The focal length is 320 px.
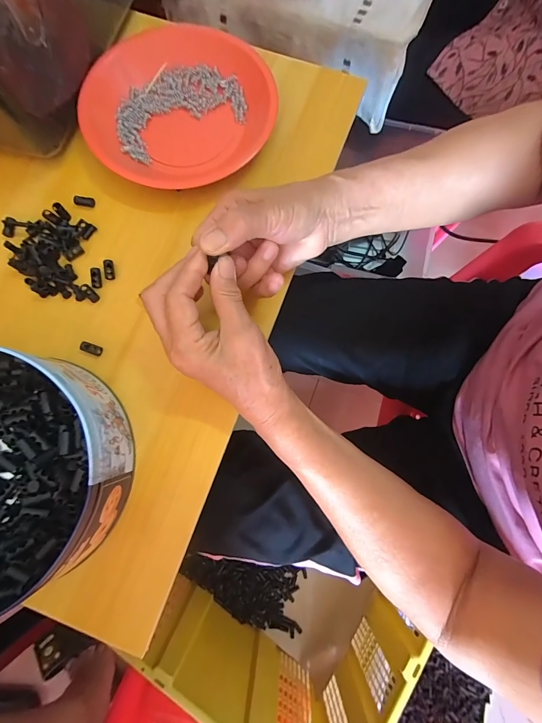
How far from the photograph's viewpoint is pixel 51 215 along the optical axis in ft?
1.062

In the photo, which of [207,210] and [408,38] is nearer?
[207,210]

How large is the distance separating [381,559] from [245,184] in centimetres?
36.4

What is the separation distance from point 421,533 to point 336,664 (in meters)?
0.589

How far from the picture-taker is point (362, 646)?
0.601 meters

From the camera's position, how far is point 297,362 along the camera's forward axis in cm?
37.4

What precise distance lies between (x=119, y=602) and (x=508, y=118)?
1.734ft

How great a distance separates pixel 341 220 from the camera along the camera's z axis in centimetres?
28.1

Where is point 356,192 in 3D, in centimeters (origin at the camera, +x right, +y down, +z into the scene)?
(7.2, -14.2, 27.2)

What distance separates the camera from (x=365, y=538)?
0.249 m

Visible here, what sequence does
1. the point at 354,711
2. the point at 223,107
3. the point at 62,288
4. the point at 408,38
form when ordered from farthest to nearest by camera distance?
the point at 354,711 > the point at 408,38 > the point at 223,107 > the point at 62,288

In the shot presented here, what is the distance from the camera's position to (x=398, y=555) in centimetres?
24.2

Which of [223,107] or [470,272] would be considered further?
[470,272]

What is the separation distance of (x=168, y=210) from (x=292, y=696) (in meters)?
0.836

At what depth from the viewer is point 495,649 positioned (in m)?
0.203

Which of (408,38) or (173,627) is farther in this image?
(173,627)

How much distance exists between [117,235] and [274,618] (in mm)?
804

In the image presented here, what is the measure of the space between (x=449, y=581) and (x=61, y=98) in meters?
0.543

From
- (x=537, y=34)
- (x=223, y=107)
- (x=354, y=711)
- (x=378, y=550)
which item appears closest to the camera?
(x=378, y=550)

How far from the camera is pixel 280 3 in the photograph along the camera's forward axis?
1.397ft

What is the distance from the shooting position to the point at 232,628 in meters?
0.667

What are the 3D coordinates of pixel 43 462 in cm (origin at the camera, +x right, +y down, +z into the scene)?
(-17.9, 7.9, 25.4)

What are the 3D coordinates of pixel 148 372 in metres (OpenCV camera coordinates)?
(-0.116, 0.010, 0.304)
